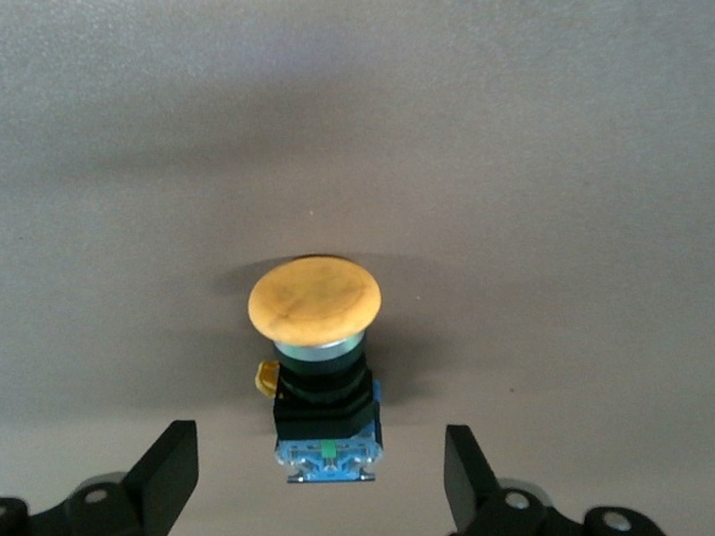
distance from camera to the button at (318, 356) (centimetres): 13
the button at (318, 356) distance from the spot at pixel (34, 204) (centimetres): 10
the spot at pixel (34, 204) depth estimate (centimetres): 14
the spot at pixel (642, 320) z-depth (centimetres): 17
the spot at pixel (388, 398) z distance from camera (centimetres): 18
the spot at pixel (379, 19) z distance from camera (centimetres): 12
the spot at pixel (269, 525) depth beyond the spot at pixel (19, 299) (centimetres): 6
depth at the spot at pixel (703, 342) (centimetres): 17
